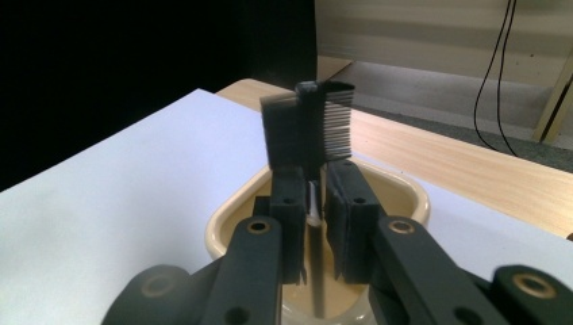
The camera sees point (129, 160) at a depth of 0.389 metres.
A string stretched from the cup at (223, 224) to point (543, 75) would measure 1.363 metres.
The range from the camera to point (543, 75) is 1.047 metres.
